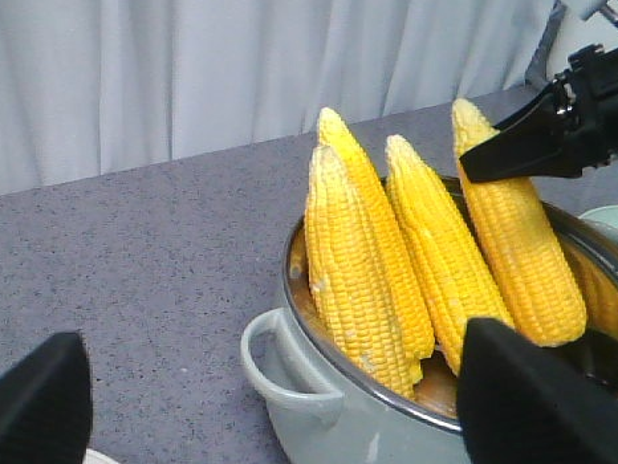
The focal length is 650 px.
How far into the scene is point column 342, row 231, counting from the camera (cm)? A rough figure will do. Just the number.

40

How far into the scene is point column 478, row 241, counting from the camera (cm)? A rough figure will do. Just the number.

49

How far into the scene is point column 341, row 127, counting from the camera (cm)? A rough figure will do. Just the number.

47

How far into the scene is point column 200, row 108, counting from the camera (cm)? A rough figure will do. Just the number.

74

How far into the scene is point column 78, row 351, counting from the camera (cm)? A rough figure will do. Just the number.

11

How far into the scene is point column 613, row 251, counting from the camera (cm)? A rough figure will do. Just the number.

47

